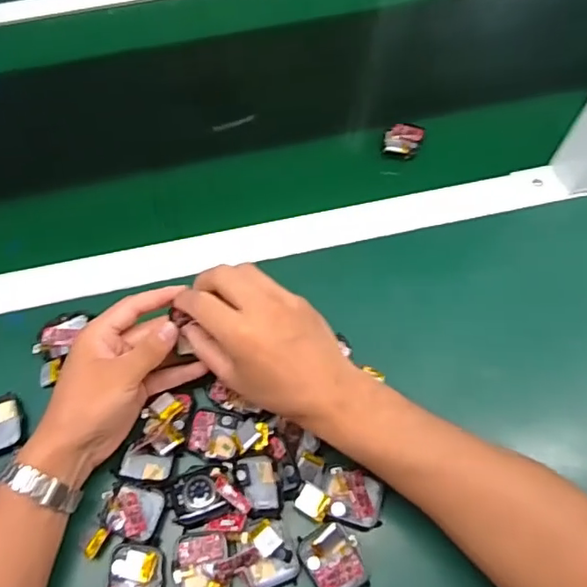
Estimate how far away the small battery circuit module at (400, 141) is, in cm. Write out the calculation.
Edges: (382, 139), (424, 139)
Actual size ≈ 4.3 cm
Size in pixels = 424 - 382 = 42 px
Focal length ≈ 550 px
Distance from the camera = focal length × actual size / size in pixels = 550 × 4.3 / 42 = 56.3 cm
